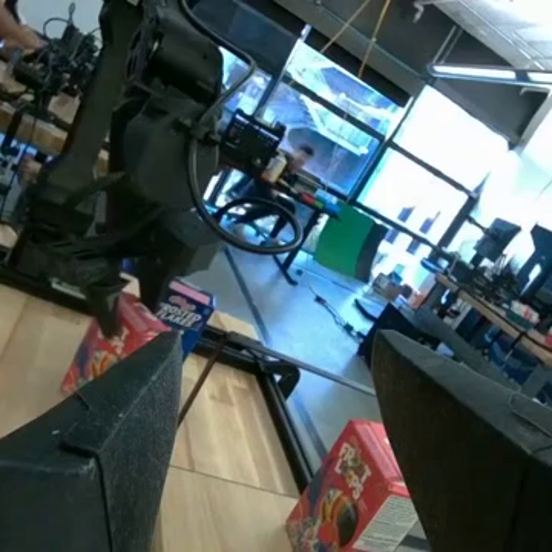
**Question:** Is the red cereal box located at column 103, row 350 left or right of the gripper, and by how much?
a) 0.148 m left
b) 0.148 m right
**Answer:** a

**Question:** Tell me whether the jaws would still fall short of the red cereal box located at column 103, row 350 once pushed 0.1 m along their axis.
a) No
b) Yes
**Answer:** b

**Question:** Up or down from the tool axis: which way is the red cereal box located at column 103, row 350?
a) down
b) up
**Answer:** a

